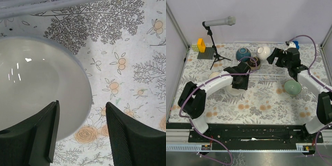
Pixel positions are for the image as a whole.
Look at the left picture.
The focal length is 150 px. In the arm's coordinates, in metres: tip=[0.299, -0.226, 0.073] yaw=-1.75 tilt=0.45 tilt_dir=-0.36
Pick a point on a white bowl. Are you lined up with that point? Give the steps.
White bowl: at (23, 93)
Where the gripper would land: (80, 96)
Error right in the image ≈ -0.071 m
Error up in the image ≈ -0.010 m (measured parallel to the ground, though from here the point appears above the landing spot)
Image right, in the arm's axes = (cos(yaw), sin(yaw)) = (cos(-1.75), sin(-1.75)) = (-0.178, -0.984)
Image up, in the arm's axes = (-sin(yaw), cos(yaw)) = (0.984, -0.178)
Move = error right * image right + error up * image up = -0.071 * (-0.178, -0.984) + (-0.010) * (0.984, -0.178) = (0.003, 0.072) m
Goal = tip + move = (0.299, -0.226) + (0.003, 0.072) = (0.302, -0.154) m
Distance to move = sqrt(0.003^2 + 0.072^2) = 0.072 m
Lined up (within 0.02 m)? 0.072 >= 0.02, so no
